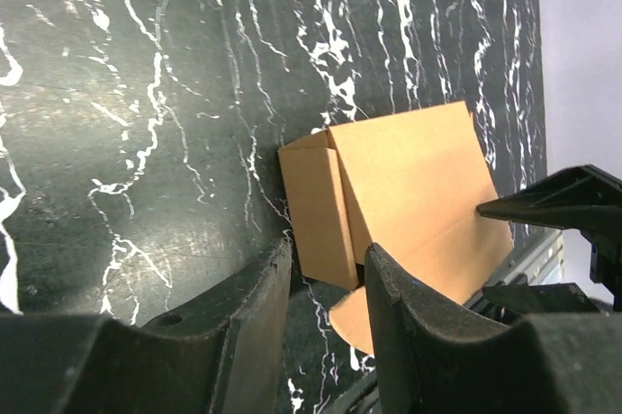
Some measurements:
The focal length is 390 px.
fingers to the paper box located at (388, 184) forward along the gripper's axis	3 inches
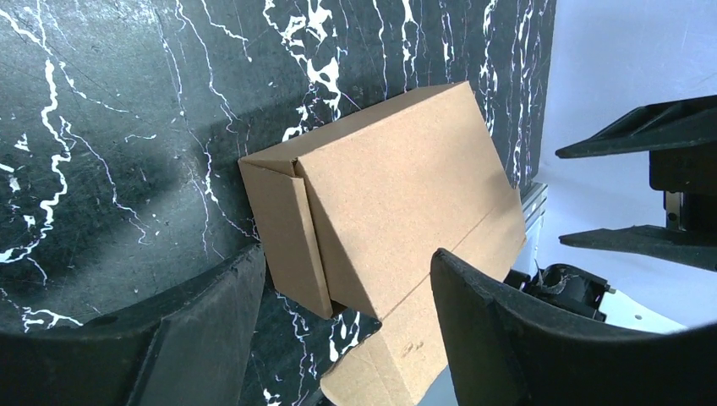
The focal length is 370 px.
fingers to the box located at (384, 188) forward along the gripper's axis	2 inches
